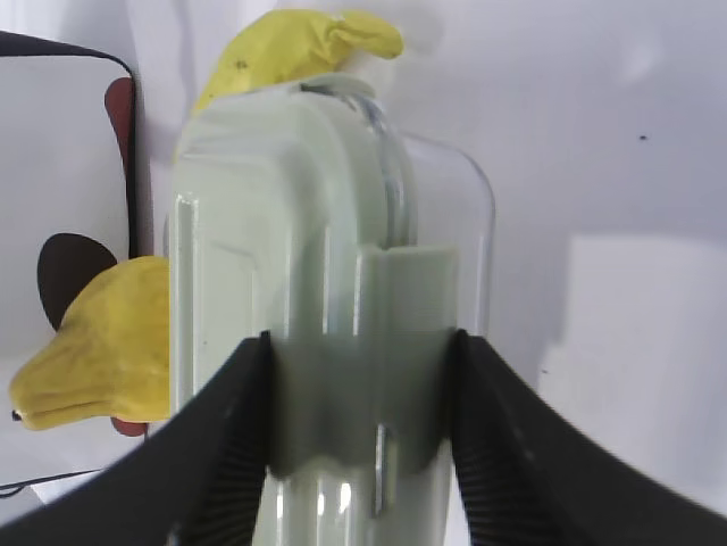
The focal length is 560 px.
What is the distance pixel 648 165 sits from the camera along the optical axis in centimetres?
14.0

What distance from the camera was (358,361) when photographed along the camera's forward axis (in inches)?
3.83

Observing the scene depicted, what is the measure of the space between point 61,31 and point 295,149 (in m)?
0.393

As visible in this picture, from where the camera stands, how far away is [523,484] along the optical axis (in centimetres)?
7.1

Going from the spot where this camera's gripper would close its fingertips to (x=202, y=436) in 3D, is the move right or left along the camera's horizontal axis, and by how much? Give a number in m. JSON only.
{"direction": "left", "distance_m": 0.022}

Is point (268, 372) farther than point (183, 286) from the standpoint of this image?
No

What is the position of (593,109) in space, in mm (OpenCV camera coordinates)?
(60, -38, 149)

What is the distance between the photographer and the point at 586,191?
0.151 m

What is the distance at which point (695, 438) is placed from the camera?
0.135 meters

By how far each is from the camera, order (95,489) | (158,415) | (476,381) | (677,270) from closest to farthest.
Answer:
(95,489) < (476,381) < (677,270) < (158,415)

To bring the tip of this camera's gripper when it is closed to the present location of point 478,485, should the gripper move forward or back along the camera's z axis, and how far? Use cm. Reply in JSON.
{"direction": "back", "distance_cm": 2.6}

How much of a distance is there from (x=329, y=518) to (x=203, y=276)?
6.4cm

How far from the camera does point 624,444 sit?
0.147 meters

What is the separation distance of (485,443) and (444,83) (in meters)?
0.125

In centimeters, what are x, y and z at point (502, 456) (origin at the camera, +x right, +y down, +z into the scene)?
(2.0, 2.9, 8.1)

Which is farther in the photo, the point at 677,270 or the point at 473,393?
the point at 677,270

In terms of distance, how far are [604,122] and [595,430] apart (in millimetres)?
82

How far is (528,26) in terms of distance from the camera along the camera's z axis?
0.161 m

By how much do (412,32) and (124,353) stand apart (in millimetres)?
163

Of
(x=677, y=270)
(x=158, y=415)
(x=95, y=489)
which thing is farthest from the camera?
(x=158, y=415)

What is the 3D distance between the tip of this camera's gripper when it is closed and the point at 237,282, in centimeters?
3.4

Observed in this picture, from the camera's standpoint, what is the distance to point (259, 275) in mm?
116

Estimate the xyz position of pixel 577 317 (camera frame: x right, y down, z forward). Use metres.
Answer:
(0.058, 0.018, 0.154)

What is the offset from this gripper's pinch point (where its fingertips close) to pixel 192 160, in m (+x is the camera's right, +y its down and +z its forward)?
(-0.042, -0.048, 0.018)

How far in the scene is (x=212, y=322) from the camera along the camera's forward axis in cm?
13.5

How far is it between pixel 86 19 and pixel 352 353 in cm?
37.4

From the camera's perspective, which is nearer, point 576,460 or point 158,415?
point 576,460
